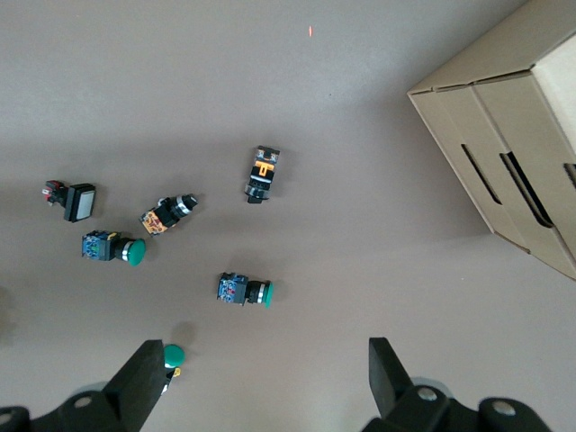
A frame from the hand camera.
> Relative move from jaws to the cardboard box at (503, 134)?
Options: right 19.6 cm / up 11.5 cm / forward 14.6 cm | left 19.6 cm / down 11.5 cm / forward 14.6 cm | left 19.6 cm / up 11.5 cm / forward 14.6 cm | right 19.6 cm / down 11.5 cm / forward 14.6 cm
right 19.6 cm / up 11.5 cm / forward 14.6 cm
